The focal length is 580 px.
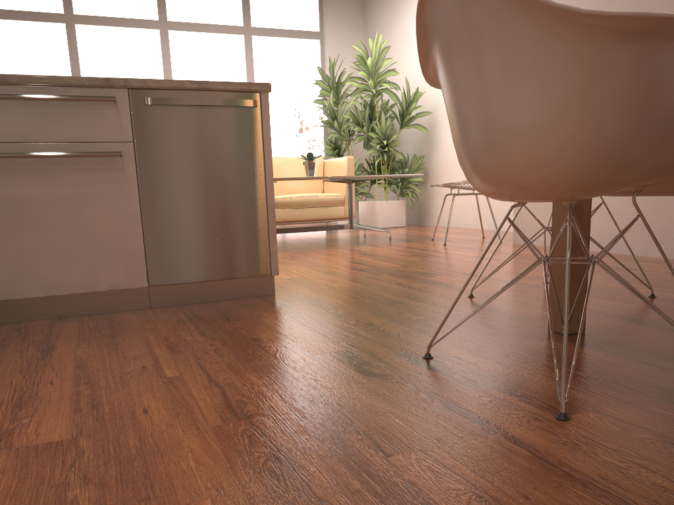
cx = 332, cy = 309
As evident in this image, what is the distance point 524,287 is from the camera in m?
2.55

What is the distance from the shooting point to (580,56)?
3.39ft

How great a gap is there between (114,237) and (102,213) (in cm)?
10

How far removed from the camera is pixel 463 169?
138 centimetres

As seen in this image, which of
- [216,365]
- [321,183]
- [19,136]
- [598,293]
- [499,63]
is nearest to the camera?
[499,63]

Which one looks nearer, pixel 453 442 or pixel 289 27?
pixel 453 442

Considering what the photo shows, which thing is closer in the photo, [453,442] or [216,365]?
[453,442]

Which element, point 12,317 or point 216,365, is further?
point 12,317

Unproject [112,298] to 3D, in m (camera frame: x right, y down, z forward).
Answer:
(-0.89, -0.04, 2.34)

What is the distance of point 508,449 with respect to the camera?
1.01m

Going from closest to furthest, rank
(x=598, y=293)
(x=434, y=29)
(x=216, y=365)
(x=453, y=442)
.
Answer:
(x=453, y=442), (x=434, y=29), (x=216, y=365), (x=598, y=293)

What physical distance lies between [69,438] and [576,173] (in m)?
1.11

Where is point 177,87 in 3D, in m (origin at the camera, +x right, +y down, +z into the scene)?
(-0.61, -0.87, 2.28)

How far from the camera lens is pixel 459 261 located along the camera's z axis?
11.5 ft

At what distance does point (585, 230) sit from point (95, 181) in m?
1.75

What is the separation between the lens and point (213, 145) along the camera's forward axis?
2369 mm

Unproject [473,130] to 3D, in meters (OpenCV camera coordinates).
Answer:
(0.30, -0.38, 1.24)

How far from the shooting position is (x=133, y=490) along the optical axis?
2.99 ft

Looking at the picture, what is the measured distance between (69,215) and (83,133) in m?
0.31

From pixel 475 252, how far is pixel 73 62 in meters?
5.29

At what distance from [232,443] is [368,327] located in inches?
36.4

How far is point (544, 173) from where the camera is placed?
3.78ft

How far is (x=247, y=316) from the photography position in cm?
217
